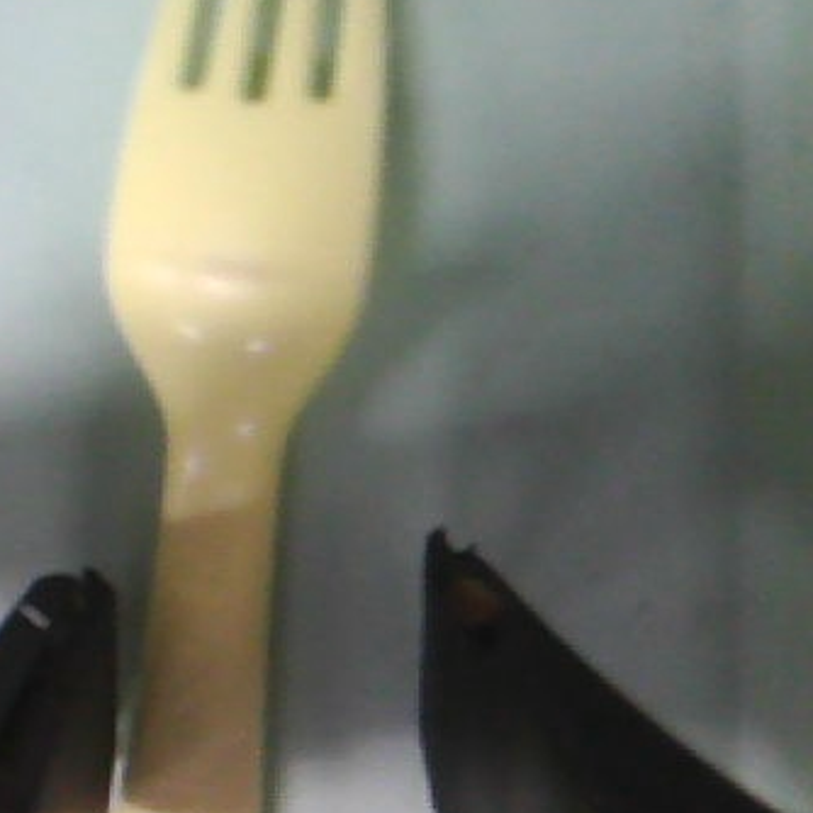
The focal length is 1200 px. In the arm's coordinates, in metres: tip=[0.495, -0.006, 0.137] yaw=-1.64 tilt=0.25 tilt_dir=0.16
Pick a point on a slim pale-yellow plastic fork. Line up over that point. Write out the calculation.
Slim pale-yellow plastic fork: at (244, 385)
Going straight down, the gripper lands at: (274, 634)
Gap right in the picture ≈ -0.002 m
Gap up in the picture ≈ 0.026 m
Picture right, in the arm's axes = (cos(yaw), sin(yaw)) = (cos(-1.64), sin(-1.64)) = (-0.069, -0.998)
Picture up, in the arm's axes = (-sin(yaw), cos(yaw)) = (0.998, -0.069)
Move = gap right × picture right + gap up × picture up = -0.002 × (-0.069, -0.998) + 0.026 × (0.998, -0.069) = (0.026, 0.000) m
Goal = tip + move = (0.495, -0.006) + (0.026, 0.000) = (0.521, -0.006) m
Distance to move = √(0.026² + 0.000²) = 0.026 m
Lined up before the move (within 0.02 m)? 0.026 ≥ 0.02, so no
